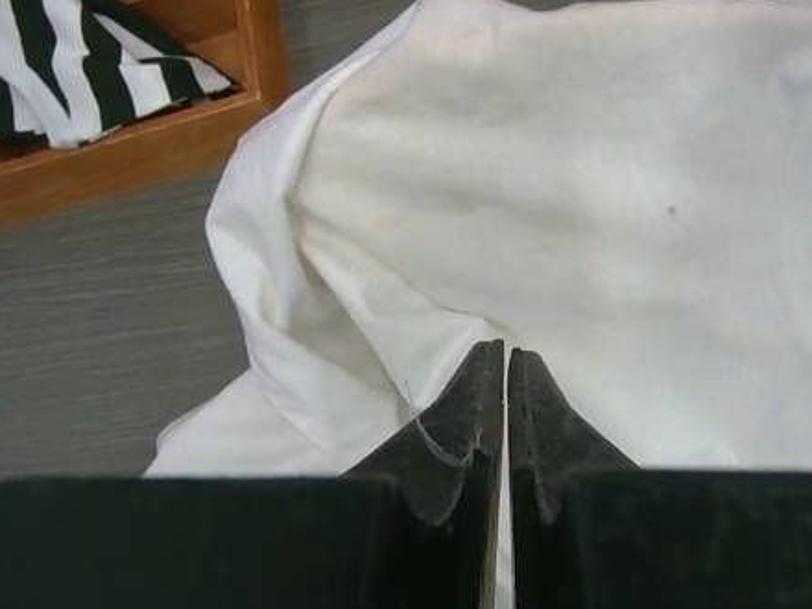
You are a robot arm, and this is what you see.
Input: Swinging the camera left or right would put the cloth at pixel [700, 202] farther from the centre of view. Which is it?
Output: Left.
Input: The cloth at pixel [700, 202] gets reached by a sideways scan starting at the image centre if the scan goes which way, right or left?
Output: Right.
